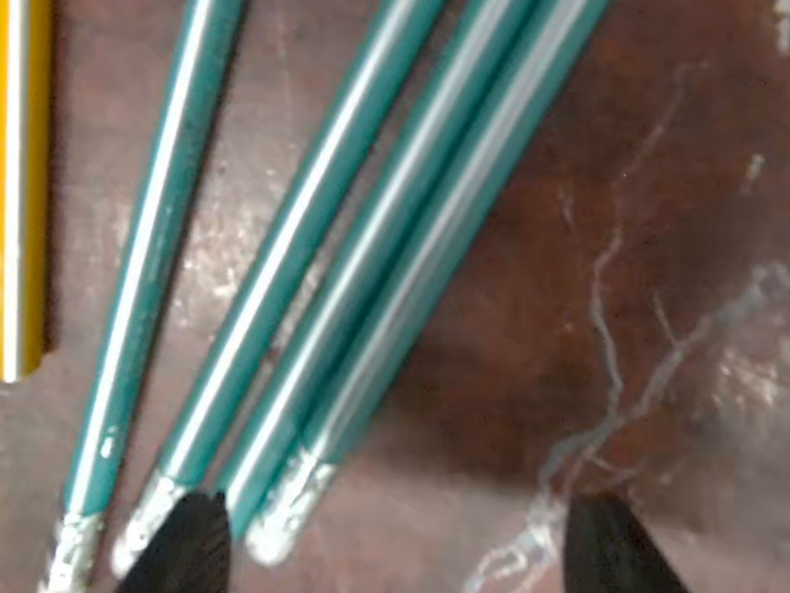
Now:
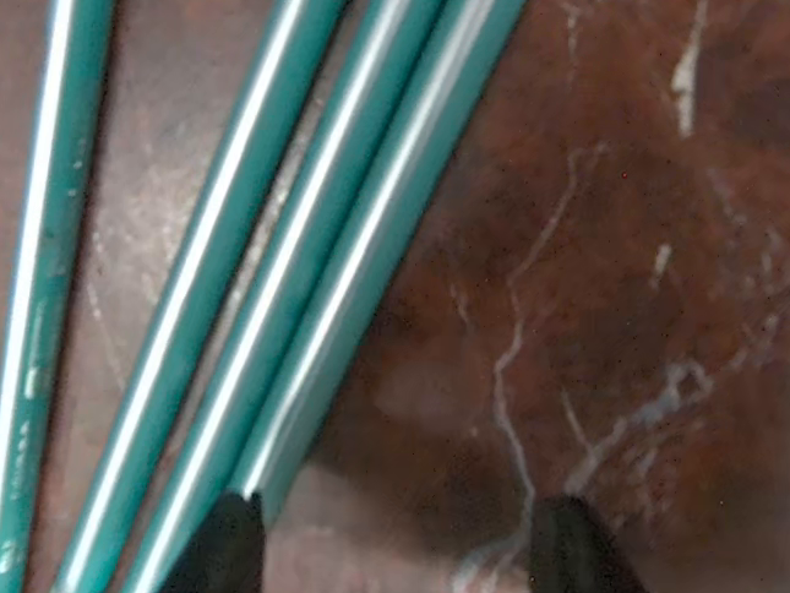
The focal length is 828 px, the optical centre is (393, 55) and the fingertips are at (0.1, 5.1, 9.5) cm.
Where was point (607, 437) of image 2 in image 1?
[693, 333]
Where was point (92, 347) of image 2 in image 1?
[212, 239]
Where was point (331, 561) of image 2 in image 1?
[420, 456]
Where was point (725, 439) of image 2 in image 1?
out of view
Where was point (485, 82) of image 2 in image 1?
[606, 1]
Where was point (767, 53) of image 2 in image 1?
out of view
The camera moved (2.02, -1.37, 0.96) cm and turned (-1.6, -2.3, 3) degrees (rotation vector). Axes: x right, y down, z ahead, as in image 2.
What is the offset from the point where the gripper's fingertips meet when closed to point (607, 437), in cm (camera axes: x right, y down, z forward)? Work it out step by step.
Match in image 1: (693, 333)
Lens distortion: small
With the camera's turn undone = (693, 333) rotated by (1.6, 2.3, -3) degrees = (742, 295)
Shift in y = 295 - 437 = -142 px
Pixels from centre = 295 - 55 = 240 px
Depth = (focal length · move down - pixels from centre · move ahead) / shift = (828 · (-1.37) - 240 · 0.96) / (-142) = (-1134.36 - 230.4) / (-142) = -1364.76 / (-142) = 9.6 cm
Right of the camera ≈ 2.5 cm
Down from the camera ≈ 4.1 cm
Offset = (right, down, depth) - fingertips = (2.5, 4.1, 9.6) - (0.1, 5.1, 9.5) = (2.4, -1.0, 0.1) cm
Between the fingers? maybe
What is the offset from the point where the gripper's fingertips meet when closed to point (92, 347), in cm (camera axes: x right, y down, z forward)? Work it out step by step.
Match in image 1: (212, 239)
Lens distortion: small
With the camera's turn undone = (212, 239) rotated by (1.6, 2.3, -3) degrees = (257, 222)
Shift in x = 257 - 92 = 165 px
Pixels from centre = 257 - 393 = -136 px
Depth = (focal length · move right - pixels from centre · move ahead) / shift = (828 · 2.02 - (-136) · 0.96) / 165 = (1672.56 - (-130.56)) / 165 = 1803.12 / 165 = 10.9 cm
Right of the camera ≈ -4.0 cm
Down from the camera ≈ 3.6 cm
Offset = (right, down, depth) - fingertips = (-4.0, 3.6, 10.9) - (0.1, 5.1, 9.5) = (-4.1, -1.5, 1.4) cm
Between the fingers? no
